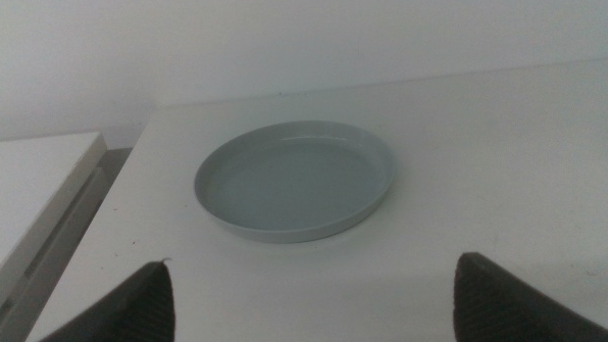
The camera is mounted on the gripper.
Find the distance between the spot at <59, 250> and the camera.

~45.1 centimetres

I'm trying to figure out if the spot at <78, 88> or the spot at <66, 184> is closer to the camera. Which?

the spot at <66, 184>

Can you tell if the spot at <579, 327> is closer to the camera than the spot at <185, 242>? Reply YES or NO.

YES

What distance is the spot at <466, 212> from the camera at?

~37.4 centimetres

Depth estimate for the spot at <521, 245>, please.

~33.7 centimetres

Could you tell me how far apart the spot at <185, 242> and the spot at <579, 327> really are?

~33.5 centimetres

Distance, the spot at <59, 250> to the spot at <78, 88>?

~24.1 centimetres

